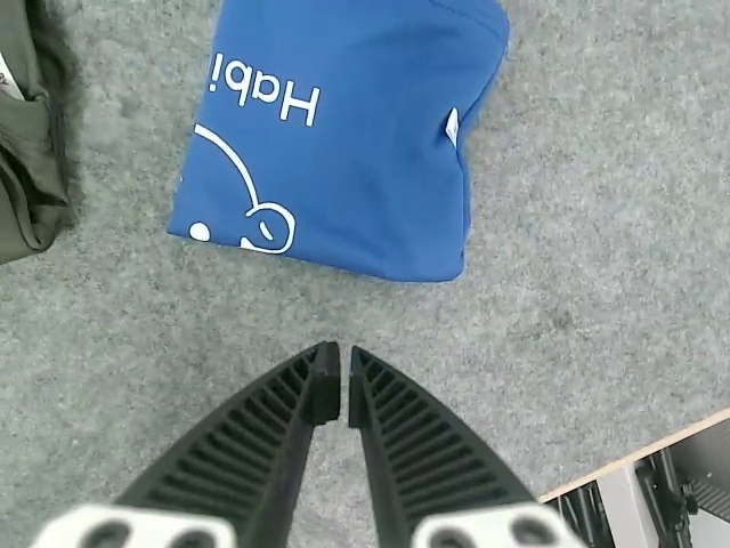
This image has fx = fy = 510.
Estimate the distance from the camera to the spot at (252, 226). 26.0 cm
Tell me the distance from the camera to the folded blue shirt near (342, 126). 26.5 cm
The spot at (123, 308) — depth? 26.4 cm
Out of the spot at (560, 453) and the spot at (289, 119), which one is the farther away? The spot at (560, 453)
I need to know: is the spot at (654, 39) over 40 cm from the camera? No
